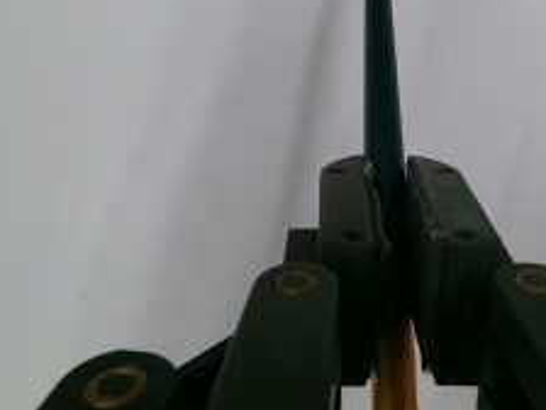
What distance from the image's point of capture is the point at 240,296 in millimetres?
199

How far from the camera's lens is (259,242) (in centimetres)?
19.7

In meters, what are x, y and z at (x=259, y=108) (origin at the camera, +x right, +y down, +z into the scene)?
(-0.004, -0.036, 0.199)

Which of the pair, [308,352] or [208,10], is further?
[208,10]

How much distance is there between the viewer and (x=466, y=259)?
0.07m

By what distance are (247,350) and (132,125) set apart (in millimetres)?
164

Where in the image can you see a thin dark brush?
[379,57]

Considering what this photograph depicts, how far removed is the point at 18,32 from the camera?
225 millimetres

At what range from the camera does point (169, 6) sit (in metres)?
0.21

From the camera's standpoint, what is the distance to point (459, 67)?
18.0cm

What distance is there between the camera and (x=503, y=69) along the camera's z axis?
176 millimetres

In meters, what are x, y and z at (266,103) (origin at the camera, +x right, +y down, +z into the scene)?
(-0.002, -0.038, 0.198)

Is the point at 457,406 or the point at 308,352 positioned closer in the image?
the point at 308,352

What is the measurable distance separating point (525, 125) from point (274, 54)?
3.72 inches

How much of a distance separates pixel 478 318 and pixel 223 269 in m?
0.13

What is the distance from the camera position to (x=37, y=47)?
0.732 feet

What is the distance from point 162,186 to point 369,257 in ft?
0.46

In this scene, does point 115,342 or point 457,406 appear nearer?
point 457,406
